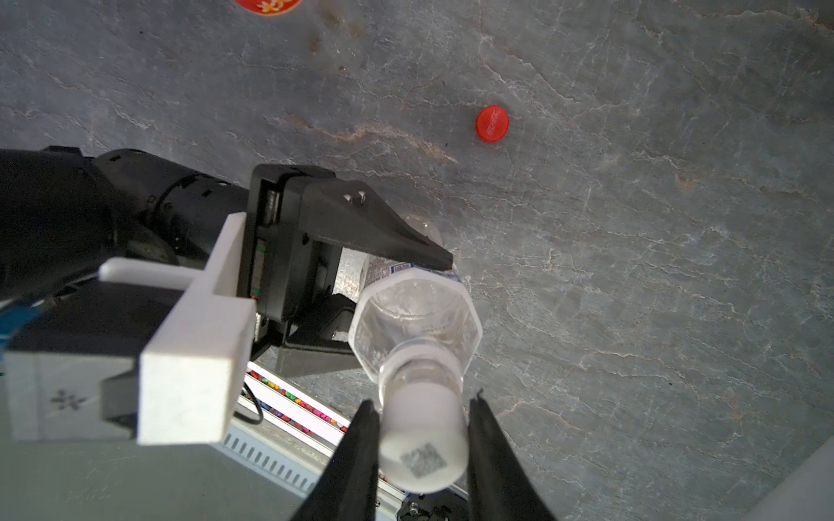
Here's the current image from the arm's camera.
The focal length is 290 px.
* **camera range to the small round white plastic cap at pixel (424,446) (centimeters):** 8.4
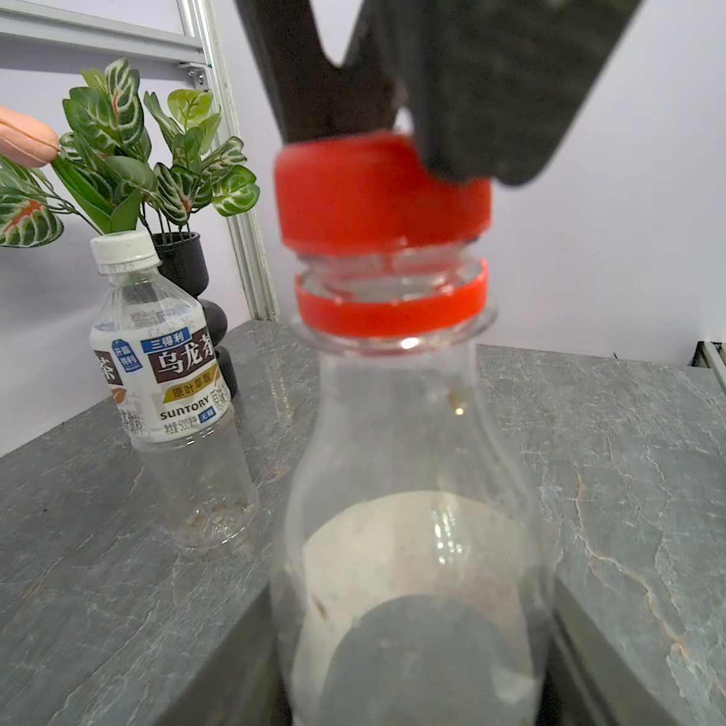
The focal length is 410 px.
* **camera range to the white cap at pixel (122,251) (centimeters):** 22.7
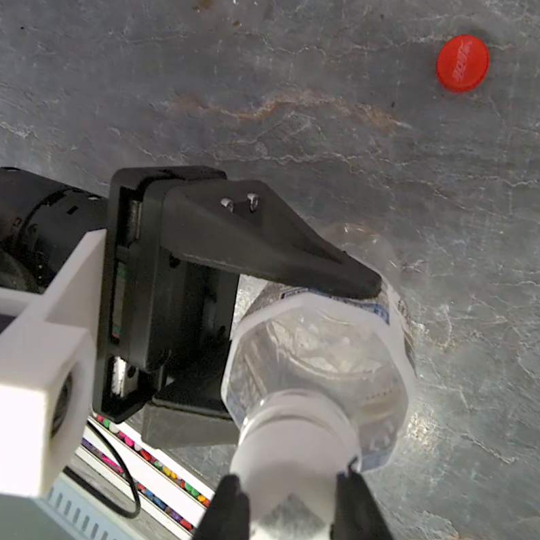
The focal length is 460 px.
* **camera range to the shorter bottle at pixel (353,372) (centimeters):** 14.2
